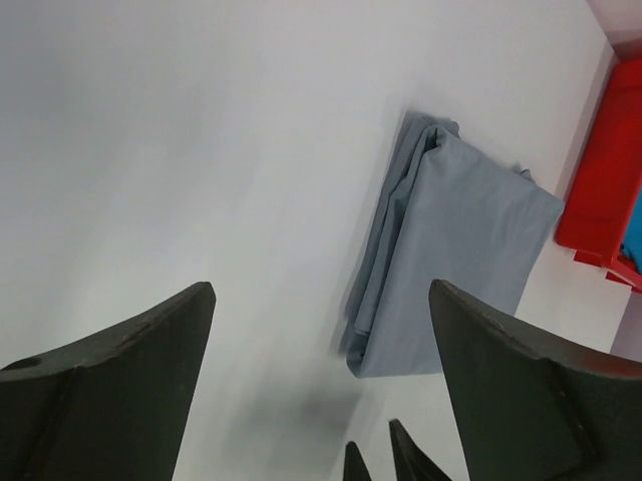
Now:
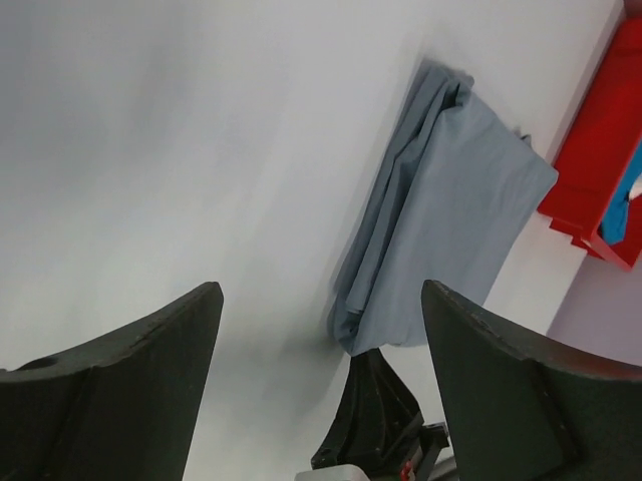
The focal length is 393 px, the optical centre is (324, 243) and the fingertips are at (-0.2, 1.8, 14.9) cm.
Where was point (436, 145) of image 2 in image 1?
[423, 182]
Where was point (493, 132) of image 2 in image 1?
[482, 169]
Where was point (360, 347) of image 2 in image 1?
[367, 367]
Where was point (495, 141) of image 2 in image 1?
[486, 176]
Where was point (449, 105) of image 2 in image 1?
[431, 147]
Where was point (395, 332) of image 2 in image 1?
[402, 357]
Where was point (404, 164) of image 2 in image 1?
[398, 200]
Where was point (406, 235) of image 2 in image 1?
[404, 262]
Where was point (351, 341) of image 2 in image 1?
[360, 363]
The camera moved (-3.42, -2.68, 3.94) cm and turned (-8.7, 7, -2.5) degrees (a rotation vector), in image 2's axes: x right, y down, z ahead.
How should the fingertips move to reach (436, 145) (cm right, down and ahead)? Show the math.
Match in image 1: (423, 182)
Lens distortion: small
With the camera's turn undone = (423, 182) rotated by (8.7, -7, 2.5) degrees = (380, 125)
Disparity in x = 380 - 436 = -56 px
Pixels from centre = 380 - 324 = 56 px
Depth = (focal length * move right - pixels from centre * move ahead) / disparity = (393 * (-3.42) - 56 * 3.94) / (-56) = (-1344.06 - 220.64) / (-56) = -1564.7 / (-56) = 27.9 cm
Right of the camera = (x - centre x) * depth / focal length = (436 - 324) * 27.9 / 393 = 8.0 cm
Down from the camera = (y - centre y) * depth / focal length = (145 - 243) * 27.9 / 393 = -7.0 cm
From the fingertips = (right, down, depth) - fingertips = (8.0, -7.0, 27.9) - (-0.2, 1.8, 14.9) = (8.2, -8.8, 13.0) cm
Between the fingers? no
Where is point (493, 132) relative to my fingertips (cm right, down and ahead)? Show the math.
Match in image 1: (482, 169)
Lens distortion: small
With the camera's turn undone = (482, 169) rotated by (8.7, -7, 2.5) degrees = (438, 115)
Disparity in x = 438 - 493 = -55 px
Pixels from centre = 438 - 324 = 114 px
Depth = (focal length * move right - pixels from centre * move ahead) / disparity = (393 * (-3.42) - 114 * 3.94) / (-55) = (-1344.06 - 449.16) / (-55) = -1793.22 / (-55) = 32.6 cm
Right of the camera: about 14.1 cm
Down from the camera: about -9.3 cm
From the fingertips = (right, down, depth) - fingertips = (14.1, -9.3, 32.6) - (-0.2, 1.8, 14.9) = (14.3, -11.1, 17.7) cm
Between the fingers? no
